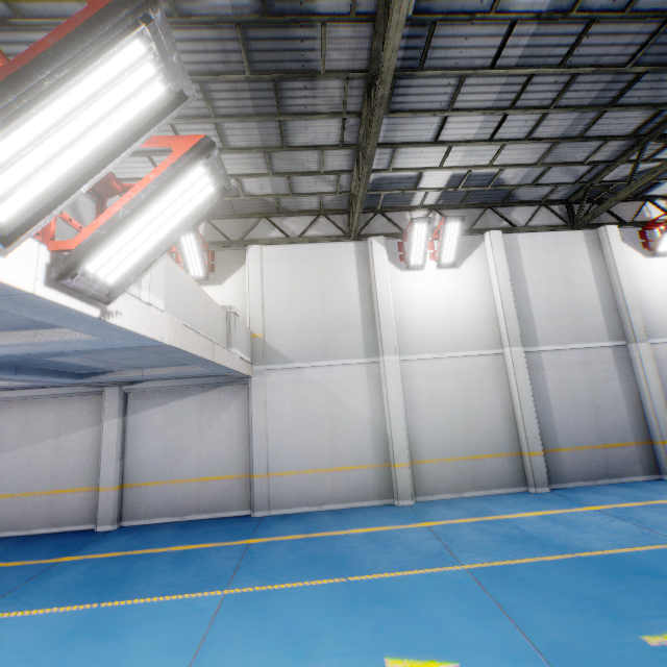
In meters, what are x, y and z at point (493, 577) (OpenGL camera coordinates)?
(2.54, -3.88, -5.29)

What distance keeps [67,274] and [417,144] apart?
845cm

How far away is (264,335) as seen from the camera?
1015 centimetres

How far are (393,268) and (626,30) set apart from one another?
6.74 meters

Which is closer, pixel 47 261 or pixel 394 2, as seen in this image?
pixel 47 261

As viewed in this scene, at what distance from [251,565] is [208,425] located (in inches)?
172

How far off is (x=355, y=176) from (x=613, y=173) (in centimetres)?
812

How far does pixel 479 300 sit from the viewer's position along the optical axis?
35.0ft

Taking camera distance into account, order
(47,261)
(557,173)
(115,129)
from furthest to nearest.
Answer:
(557,173)
(47,261)
(115,129)

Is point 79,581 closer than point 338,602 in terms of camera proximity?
No

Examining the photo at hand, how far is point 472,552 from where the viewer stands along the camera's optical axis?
6160 mm

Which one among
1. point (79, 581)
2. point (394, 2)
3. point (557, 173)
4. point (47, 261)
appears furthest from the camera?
point (557, 173)

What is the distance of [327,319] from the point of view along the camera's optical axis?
10.3 m

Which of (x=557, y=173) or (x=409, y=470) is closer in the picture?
(x=409, y=470)

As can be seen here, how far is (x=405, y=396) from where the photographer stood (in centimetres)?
995

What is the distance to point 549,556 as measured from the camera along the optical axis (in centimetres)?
584

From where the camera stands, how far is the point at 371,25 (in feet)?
18.8

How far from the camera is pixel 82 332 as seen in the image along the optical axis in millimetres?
3463

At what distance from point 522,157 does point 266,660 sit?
11.9 m

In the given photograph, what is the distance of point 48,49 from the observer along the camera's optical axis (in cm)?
162

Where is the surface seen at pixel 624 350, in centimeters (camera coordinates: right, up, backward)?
(919, -54, -1052)

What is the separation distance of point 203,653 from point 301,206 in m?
10.5

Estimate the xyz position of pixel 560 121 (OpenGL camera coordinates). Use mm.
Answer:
(5522, 5167, -8125)
